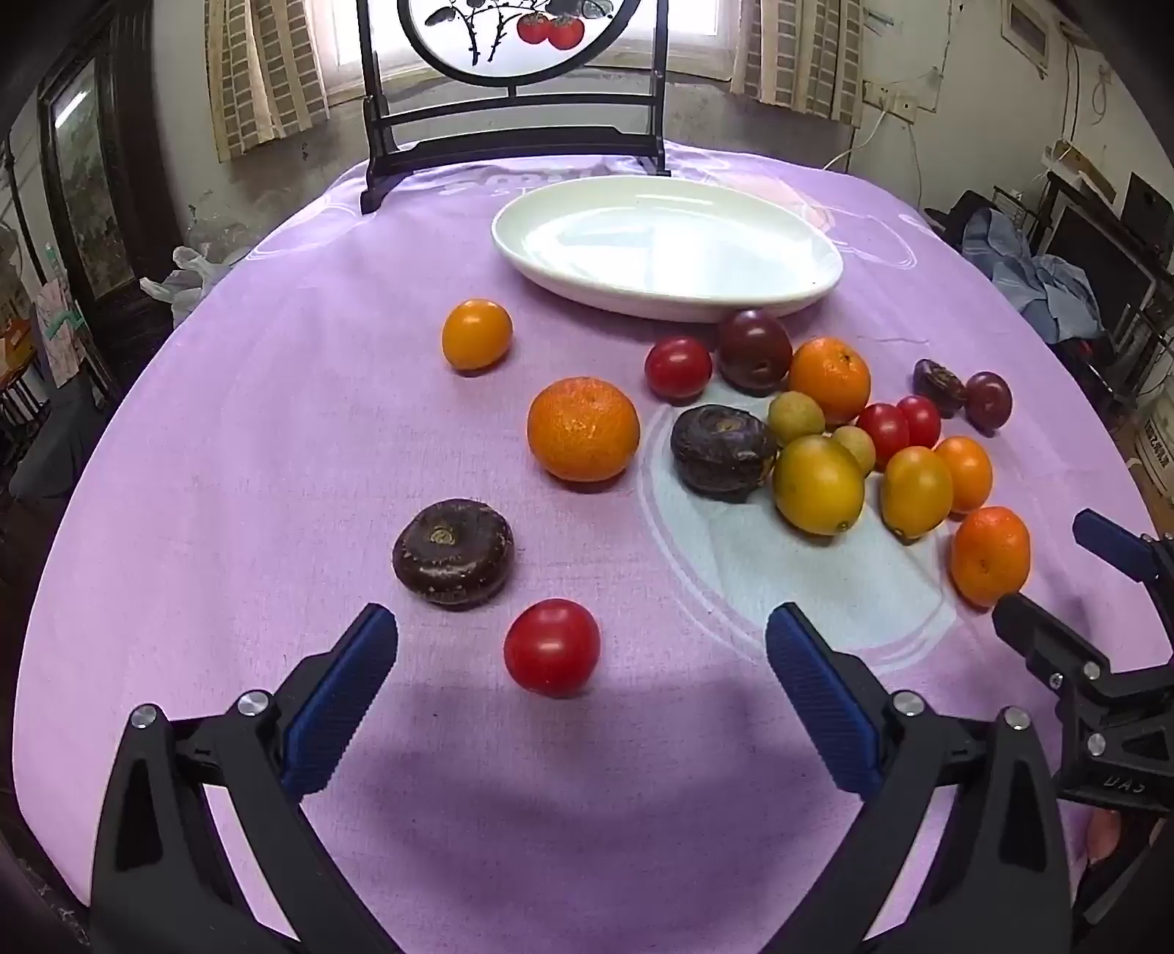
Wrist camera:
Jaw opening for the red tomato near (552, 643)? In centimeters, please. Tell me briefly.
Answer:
The red tomato near (552, 643) measures 2.7 centimeters across.
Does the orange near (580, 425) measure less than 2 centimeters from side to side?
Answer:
no
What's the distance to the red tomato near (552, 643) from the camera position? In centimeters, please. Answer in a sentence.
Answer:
Seen from the camera, the red tomato near (552, 643) lies at a depth of 12.2 centimeters.
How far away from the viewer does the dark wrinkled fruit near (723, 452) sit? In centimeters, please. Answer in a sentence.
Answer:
In this image, the depth of the dark wrinkled fruit near (723, 452) is roughly 16.2 centimeters.
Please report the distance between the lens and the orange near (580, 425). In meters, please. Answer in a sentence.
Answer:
The z-distance from the camera to the orange near (580, 425) is 0.163 meters.
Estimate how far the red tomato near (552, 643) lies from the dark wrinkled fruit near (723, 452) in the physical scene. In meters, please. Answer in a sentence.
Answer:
Going straight from the dark wrinkled fruit near (723, 452) to the red tomato near (552, 643) covers 0.093 meters.
